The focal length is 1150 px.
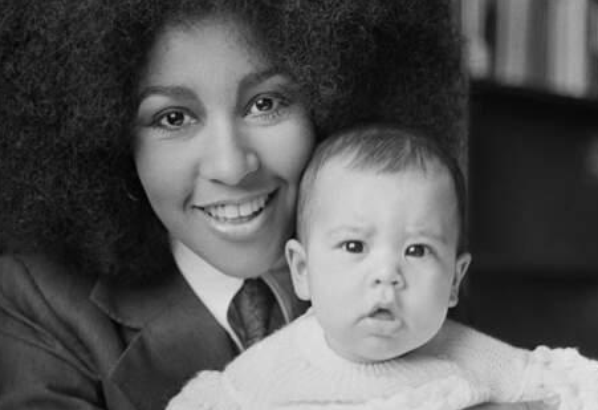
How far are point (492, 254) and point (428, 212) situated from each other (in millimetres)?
2255

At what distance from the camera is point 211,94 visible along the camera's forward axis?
1.37 m

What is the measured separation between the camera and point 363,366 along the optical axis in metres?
1.30

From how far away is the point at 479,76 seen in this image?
3.07m

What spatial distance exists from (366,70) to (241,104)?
0.19m

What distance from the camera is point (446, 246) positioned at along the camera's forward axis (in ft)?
4.16

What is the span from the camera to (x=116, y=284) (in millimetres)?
1539

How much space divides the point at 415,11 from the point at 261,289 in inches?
16.3

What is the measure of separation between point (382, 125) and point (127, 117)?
31 centimetres

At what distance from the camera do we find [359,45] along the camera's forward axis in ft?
4.71

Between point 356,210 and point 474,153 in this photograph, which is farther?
point 474,153

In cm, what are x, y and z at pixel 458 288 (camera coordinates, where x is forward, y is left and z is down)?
(135, -19, 10)

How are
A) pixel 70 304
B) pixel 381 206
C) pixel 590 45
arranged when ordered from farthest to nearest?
pixel 590 45 → pixel 70 304 → pixel 381 206

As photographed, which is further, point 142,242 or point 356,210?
point 142,242

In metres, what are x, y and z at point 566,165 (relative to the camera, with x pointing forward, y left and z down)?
(3.67, -0.86, -0.13)

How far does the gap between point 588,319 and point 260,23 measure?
2.60 metres

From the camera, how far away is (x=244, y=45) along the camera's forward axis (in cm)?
138

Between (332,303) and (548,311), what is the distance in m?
2.53

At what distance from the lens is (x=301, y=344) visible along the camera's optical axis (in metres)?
1.34

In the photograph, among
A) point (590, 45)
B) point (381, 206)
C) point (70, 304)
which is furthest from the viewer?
point (590, 45)

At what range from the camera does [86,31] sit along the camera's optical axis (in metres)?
1.34

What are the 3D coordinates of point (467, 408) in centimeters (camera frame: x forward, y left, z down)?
(130, -19, 23)
